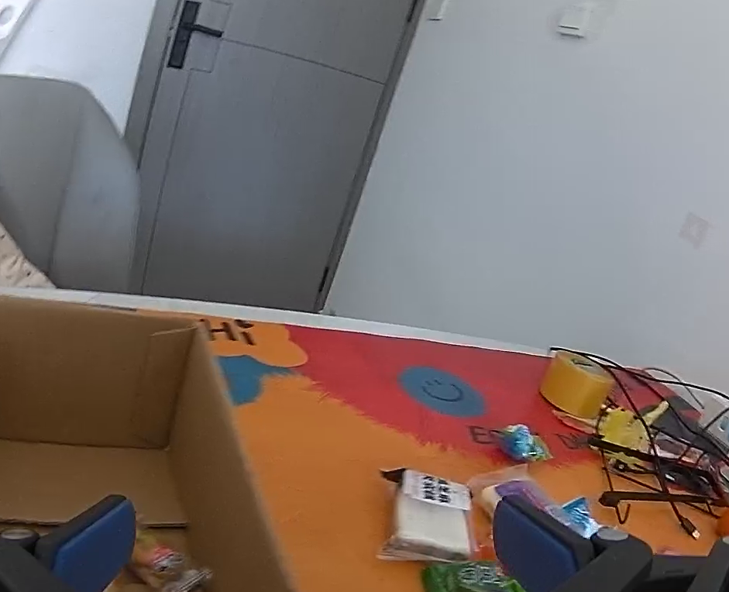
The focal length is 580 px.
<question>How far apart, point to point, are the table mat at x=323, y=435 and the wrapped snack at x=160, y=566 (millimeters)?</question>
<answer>214 mm</answer>
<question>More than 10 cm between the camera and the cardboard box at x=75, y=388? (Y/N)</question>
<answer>Y</answer>
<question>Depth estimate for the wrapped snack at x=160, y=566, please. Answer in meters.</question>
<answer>0.233 m</answer>
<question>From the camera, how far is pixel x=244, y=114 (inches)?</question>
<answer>73.2 in</answer>
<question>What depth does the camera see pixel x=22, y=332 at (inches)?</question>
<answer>10.8 in</answer>
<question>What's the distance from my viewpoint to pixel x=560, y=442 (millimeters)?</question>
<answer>556 mm</answer>
